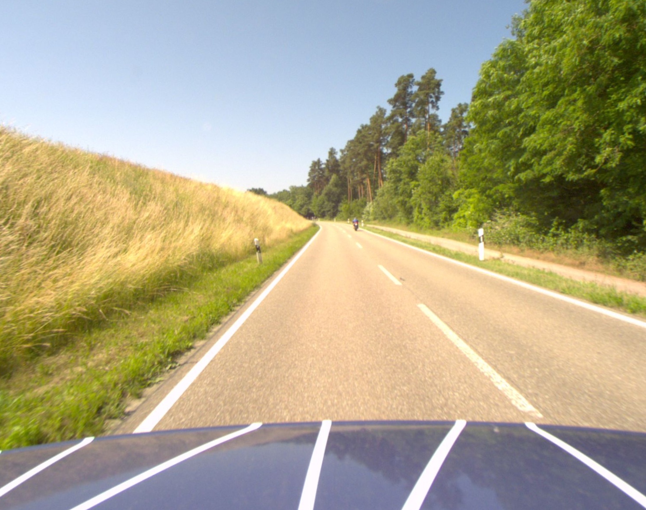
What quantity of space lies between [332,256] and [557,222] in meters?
10.9

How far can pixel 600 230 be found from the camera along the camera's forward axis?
625 inches

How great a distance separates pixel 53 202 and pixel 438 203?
1460 inches

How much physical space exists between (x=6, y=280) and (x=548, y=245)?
19709mm

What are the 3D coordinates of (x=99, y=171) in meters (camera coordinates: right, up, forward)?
(-9.08, 3.41, 16.02)

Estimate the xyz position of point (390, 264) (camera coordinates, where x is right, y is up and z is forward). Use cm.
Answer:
(241, -31, 1412)

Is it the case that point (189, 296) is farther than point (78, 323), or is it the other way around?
point (189, 296)

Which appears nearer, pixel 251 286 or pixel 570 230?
pixel 251 286

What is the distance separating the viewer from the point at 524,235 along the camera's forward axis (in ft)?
69.7

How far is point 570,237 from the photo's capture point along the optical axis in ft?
56.3

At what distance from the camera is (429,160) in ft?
156

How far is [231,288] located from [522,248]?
16.8 meters

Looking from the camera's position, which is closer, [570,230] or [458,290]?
[458,290]

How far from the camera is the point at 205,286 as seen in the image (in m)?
10.0

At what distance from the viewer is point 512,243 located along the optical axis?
71.6 ft

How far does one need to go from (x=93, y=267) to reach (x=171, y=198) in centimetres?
1252

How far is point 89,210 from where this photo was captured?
9.72 metres

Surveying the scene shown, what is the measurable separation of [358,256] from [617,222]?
1014cm

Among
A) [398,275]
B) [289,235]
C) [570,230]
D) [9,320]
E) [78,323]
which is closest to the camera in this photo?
[9,320]

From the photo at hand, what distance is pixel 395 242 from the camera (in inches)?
1014

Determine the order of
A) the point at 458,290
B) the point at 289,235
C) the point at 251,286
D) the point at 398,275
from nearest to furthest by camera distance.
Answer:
the point at 458,290 → the point at 251,286 → the point at 398,275 → the point at 289,235

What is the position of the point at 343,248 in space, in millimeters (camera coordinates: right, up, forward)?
(1163, 426, 21861)

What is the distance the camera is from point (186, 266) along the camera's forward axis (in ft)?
33.6
